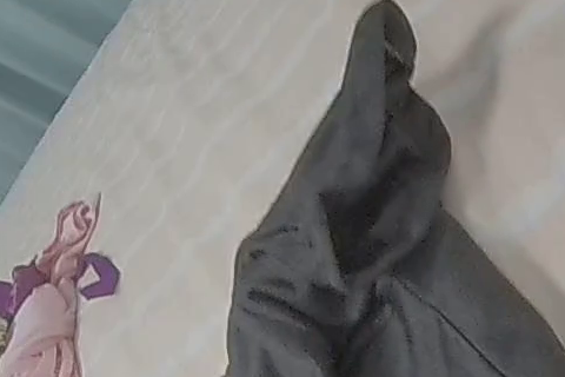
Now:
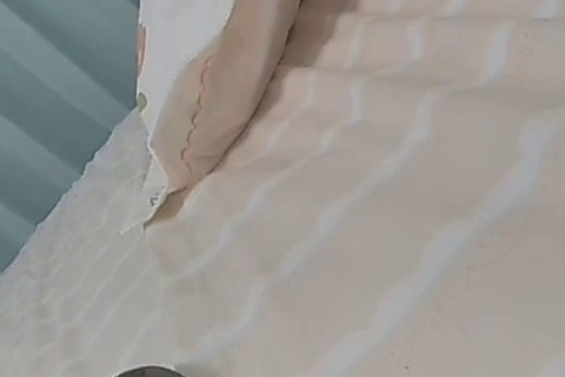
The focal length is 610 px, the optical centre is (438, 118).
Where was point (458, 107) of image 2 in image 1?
out of view
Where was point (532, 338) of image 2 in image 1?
out of view
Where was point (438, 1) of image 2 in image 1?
out of view
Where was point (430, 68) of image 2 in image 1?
out of view
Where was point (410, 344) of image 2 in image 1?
out of view
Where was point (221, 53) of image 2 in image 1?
out of view
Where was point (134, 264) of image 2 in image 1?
out of view
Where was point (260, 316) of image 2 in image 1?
out of view
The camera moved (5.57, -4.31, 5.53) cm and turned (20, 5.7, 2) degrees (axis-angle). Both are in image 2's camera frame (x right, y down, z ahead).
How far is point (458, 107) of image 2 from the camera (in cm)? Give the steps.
Same point in image 1: out of view, so can't triangulate
Depth ≈ 27.3 cm
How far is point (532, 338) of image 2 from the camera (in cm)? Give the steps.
Same point in image 1: out of view, so can't triangulate
Depth ≈ 16.9 cm
